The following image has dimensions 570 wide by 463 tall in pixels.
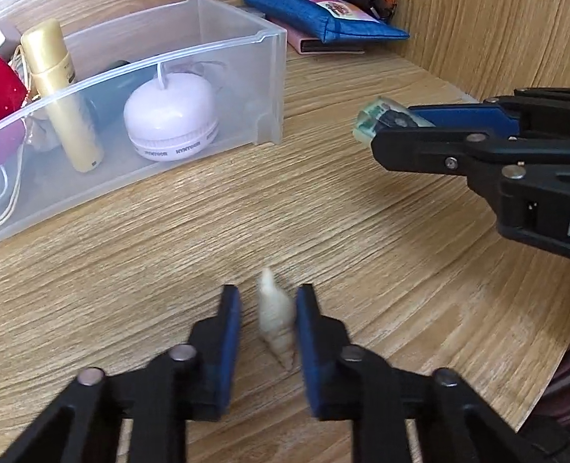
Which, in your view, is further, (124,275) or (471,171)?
(124,275)

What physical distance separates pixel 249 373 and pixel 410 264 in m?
0.09

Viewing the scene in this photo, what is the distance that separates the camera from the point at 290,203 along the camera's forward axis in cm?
16.6

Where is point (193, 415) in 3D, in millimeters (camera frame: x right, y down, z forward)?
(-22, 46, 65)

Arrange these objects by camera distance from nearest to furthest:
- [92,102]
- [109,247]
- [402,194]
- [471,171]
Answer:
[471,171] → [92,102] → [109,247] → [402,194]

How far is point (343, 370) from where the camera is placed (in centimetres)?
7.7

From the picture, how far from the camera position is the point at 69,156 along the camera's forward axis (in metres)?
0.13

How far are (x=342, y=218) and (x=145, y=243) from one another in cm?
10.3

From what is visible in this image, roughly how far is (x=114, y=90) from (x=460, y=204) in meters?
0.20

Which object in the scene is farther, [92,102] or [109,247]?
[109,247]

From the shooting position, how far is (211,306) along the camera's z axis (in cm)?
12.9

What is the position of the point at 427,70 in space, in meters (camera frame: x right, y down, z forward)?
(0.170, -0.187, 0.300)

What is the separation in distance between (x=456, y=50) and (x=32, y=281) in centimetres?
41.3

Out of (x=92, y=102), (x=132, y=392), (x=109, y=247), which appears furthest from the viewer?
(x=109, y=247)

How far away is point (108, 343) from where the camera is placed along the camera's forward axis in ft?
0.37

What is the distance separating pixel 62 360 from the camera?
0.10 meters

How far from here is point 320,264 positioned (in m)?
0.14

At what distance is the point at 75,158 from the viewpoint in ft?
0.43

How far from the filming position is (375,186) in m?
0.18

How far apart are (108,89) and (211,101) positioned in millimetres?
56

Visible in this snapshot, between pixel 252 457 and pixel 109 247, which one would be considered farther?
pixel 109 247

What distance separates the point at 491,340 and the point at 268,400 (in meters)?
0.11

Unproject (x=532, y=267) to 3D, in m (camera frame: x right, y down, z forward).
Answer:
(0.151, 0.024, 0.142)
